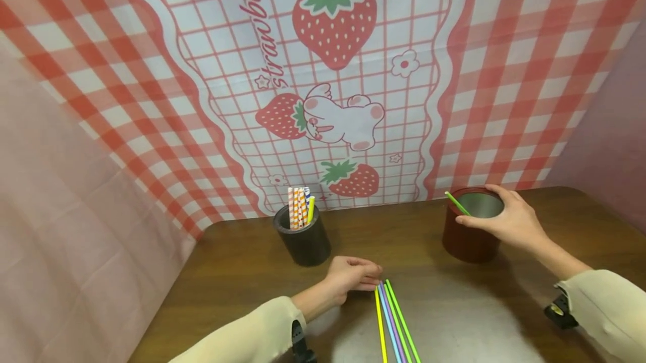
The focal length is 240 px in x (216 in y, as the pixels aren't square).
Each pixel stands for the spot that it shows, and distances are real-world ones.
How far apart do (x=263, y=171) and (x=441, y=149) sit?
41.8cm

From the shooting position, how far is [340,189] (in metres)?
0.64

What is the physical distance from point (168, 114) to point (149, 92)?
53 millimetres

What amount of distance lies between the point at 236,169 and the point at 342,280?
38.3 centimetres

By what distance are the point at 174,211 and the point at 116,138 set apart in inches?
9.26

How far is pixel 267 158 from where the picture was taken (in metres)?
0.58

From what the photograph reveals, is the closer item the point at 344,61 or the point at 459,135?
the point at 344,61

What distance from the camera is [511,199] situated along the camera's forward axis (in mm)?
410

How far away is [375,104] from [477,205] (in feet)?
0.95

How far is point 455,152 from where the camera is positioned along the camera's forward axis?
0.55 m

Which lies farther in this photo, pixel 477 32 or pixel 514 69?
pixel 514 69

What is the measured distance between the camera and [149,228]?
54.9 cm

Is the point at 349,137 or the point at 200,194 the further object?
the point at 200,194

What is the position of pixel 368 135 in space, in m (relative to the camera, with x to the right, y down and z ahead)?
(0.108, -0.104, 0.514)

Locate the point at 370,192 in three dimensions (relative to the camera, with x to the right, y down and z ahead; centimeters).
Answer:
(13.9, 3.3, 64.7)

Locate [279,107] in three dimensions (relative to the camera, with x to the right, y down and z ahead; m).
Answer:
(-0.076, -0.159, 0.483)

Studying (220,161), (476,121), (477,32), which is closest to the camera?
(477,32)

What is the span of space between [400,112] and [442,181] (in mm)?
254

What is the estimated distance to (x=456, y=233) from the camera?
505 millimetres

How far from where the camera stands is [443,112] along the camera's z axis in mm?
477

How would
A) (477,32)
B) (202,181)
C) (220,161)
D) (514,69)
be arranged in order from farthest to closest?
1. (202,181)
2. (220,161)
3. (514,69)
4. (477,32)

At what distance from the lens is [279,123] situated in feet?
1.66

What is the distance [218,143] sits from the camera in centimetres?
55.1
